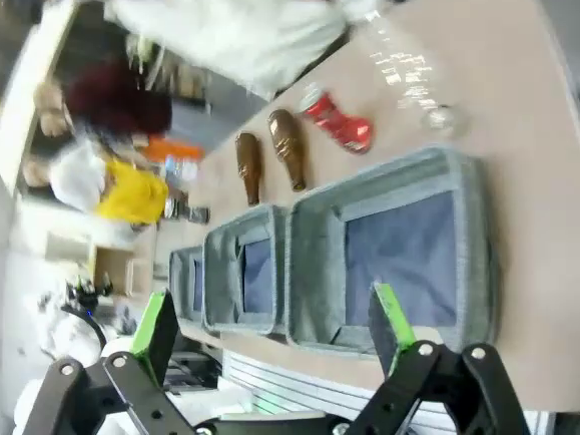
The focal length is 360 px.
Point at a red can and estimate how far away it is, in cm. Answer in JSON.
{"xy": [352, 131], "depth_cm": 52.8}
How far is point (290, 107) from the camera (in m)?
0.78
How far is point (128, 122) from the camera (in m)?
2.00
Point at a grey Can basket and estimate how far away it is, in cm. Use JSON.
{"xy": [405, 225], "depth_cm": 45.0}
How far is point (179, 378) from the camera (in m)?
2.40
